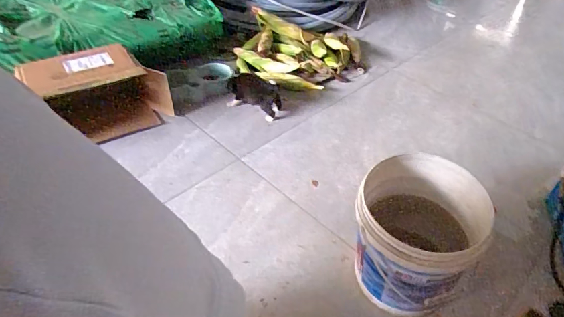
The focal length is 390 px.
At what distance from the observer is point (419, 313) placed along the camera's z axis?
83.2 cm

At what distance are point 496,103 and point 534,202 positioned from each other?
54.5 cm

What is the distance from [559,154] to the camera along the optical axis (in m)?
1.158

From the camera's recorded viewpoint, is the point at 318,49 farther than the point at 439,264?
Yes

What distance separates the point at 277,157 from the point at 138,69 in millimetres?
478

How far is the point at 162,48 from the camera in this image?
1429 millimetres

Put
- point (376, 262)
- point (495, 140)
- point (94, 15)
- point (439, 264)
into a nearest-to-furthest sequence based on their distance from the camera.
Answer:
point (439, 264) < point (376, 262) < point (495, 140) < point (94, 15)

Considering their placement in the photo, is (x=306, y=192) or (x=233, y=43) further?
(x=233, y=43)

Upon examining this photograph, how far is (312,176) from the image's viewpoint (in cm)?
114.8

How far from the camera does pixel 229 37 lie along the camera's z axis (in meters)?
1.525

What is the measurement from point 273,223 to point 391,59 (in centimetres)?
95.1

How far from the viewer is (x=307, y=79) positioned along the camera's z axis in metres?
1.502

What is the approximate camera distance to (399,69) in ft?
5.049

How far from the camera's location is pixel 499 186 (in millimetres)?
1074

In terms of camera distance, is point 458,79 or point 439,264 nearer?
point 439,264

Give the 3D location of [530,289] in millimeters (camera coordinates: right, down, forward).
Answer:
(564, 300, 847)

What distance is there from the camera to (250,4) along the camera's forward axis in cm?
160.8

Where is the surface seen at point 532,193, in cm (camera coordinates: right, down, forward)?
(69.6, 9.9, 102.5)

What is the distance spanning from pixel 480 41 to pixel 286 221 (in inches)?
57.15

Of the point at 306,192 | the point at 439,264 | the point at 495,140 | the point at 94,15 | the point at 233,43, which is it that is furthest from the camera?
the point at 233,43

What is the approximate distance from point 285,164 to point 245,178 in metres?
0.127

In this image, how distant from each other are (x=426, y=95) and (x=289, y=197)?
2.310ft

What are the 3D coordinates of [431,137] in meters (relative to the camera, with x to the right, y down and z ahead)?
(0.488, -0.068, 1.227)
